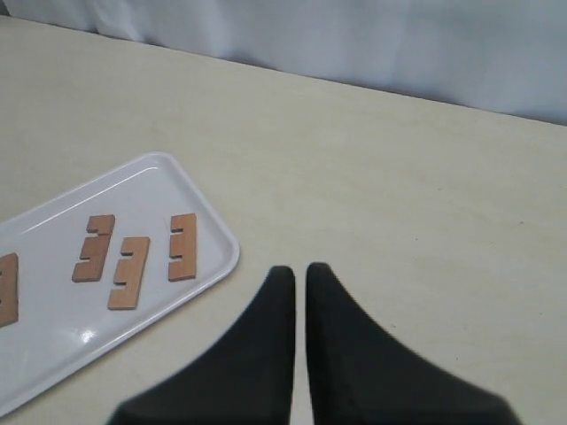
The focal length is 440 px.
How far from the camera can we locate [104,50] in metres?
0.69

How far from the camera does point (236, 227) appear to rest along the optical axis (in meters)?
0.47

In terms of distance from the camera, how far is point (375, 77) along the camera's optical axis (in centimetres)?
58.0

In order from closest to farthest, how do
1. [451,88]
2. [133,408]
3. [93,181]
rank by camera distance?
[133,408]
[93,181]
[451,88]

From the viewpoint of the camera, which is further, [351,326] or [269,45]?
[269,45]

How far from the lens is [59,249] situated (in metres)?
0.45

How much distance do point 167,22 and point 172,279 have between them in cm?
39.2

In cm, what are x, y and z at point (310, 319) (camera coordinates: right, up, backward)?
(0.6, -2.8, -9.7)

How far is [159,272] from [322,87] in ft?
1.11

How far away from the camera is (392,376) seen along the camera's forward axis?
0.06 m

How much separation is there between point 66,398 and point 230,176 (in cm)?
26.8

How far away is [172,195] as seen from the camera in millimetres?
493

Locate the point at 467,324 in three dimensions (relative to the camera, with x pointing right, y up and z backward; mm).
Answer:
(164, -115, -390)

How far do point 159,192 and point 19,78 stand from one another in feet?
1.10

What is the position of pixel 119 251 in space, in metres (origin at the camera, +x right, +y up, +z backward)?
(-0.167, -0.058, -0.448)

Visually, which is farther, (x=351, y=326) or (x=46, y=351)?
(x=46, y=351)

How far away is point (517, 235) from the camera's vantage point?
44.6 cm

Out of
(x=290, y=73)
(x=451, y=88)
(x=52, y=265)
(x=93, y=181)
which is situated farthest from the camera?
(x=290, y=73)

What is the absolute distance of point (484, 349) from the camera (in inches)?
14.81

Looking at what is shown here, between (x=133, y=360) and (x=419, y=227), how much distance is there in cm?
30.3

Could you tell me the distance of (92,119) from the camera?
58.3cm

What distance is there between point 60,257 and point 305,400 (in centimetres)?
27.9

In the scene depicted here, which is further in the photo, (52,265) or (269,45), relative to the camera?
(269,45)
